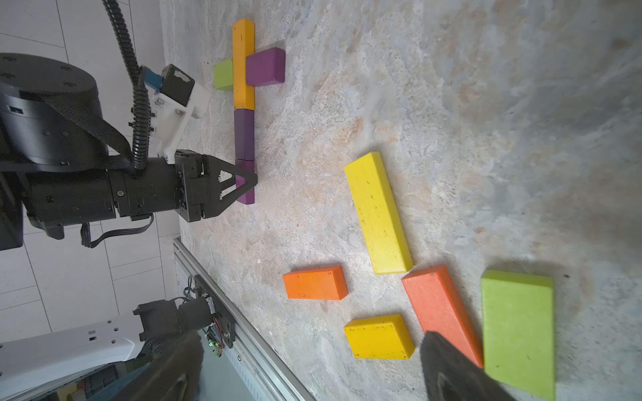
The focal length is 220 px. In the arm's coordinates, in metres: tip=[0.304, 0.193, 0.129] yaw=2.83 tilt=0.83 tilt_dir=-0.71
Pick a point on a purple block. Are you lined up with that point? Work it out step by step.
Purple block: pixel (265, 67)
Where the gripper would land if lowered vertically: (418, 264)
Offset right in the image ≈ -0.172 m
Offset up in the image ≈ 0.174 m
Image right, in the arm's axes = (cos(yaw), sin(yaw)) = (cos(2.83), sin(2.83)) = (-0.952, 0.307)
Image up, in the arm's axes = (-sin(yaw), cos(yaw)) = (-0.307, -0.952)
Move = offset right * image right + offset up * image up = -0.172 * (-0.952, 0.307) + 0.174 * (-0.307, -0.952) = (0.110, -0.218) m
Goal = tip + move = (0.304, 0.193) + (0.110, -0.218) = (0.414, -0.025) m
Distance to move = sqrt(0.110^2 + (-0.218)^2) = 0.244 m
Lined up (within 0.02 m)? 0.244 >= 0.02, so no
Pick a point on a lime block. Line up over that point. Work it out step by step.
Lime block: pixel (223, 73)
Where the gripper would land if lowered vertically: (418, 264)
Offset right in the image ≈ -0.276 m
Offset up in the image ≈ 0.195 m
Image right, in the arm's axes = (cos(yaw), sin(yaw)) = (cos(2.83), sin(2.83)) = (-0.952, 0.307)
Image up, in the arm's axes = (-sin(yaw), cos(yaw)) = (-0.307, -0.952)
Move = offset right * image right + offset up * image up = -0.276 * (-0.952, 0.307) + 0.195 * (-0.307, -0.952) = (0.203, -0.270) m
Goal = tip + move = (0.304, 0.193) + (0.203, -0.270) = (0.507, -0.077) m
Distance to move = sqrt(0.203^2 + (-0.270)^2) = 0.338 m
Lined up before moving (within 0.02 m)? 0.338 >= 0.02, so no
